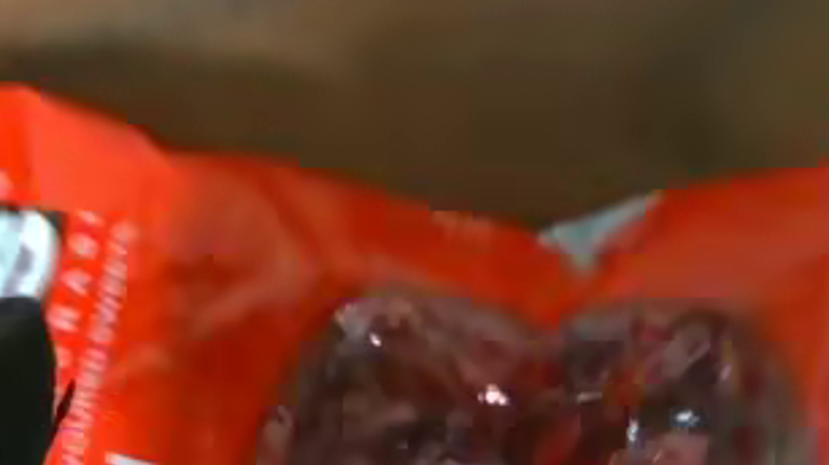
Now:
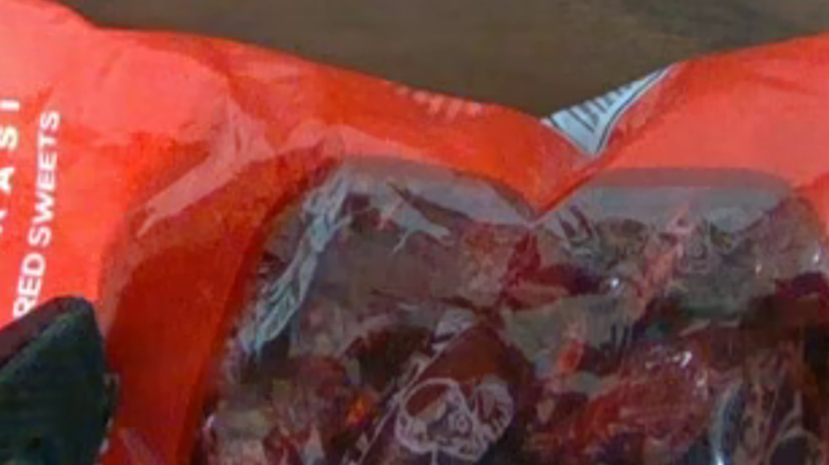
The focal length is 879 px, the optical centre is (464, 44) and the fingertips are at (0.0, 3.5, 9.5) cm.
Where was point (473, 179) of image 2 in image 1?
[481, 303]
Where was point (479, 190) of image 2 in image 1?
[485, 313]
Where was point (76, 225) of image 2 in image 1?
[142, 329]
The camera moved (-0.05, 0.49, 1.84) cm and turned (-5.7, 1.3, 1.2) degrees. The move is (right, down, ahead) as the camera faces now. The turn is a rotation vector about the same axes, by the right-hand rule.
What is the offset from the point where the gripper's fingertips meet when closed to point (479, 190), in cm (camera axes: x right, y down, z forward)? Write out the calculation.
Same point in image 1: (485, 313)
Lens distortion: small, but the parallax is too slight for a reliable depth
Depth ≈ 9.0 cm
Right of the camera = (x − centre x) × depth ÷ focal length = (479 − 464) × 9.0 ÷ 879 = 0.2 cm
Down from the camera = (y − centre y) × depth ÷ focal length = (190 − 44) × 9.0 ÷ 879 = 1.5 cm
Offset = (right, down, depth) − fingertips = (0.2, 1.5, 9.0) − (0.0, 3.5, 9.5) = (0.2, -2.0, -0.5) cm
Between the fingers? no
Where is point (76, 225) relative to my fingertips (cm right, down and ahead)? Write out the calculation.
Same point in image 1: (142, 329)
Lens distortion: small
Without the rotation = (142, 329) rotated by (5.7, -1.3, -1.2) degrees = (133, 244)
Disparity in x = 133 − 76 = 57 px
Pixels from centre = 133 − 464 = -331 px
Depth = (focal length × move right − pixels from centre × move ahead) ÷ disparity = (879 × (-0.05) − (-331) × 1.84) ÷ 57 = (-43.95 − (-609.04)) ÷ 57 = 565.09 ÷ 57 = 9.9 cm
Right of the camera = (x − centre x) × depth ÷ focal length = (76 − 464) × 9.9 ÷ 879 = -4.4 cm
Down from the camera = (y − centre y) × depth ÷ focal length = (225 − 44) × 9.9 ÷ 879 = 2.0 cm
Offset = (right, down, depth) − fingertips = (-4.4, 2.0, 9.9) − (0.0, 3.5, 9.5) = (-4.4, -1.5, 0.4) cm
Between the fingers? maybe
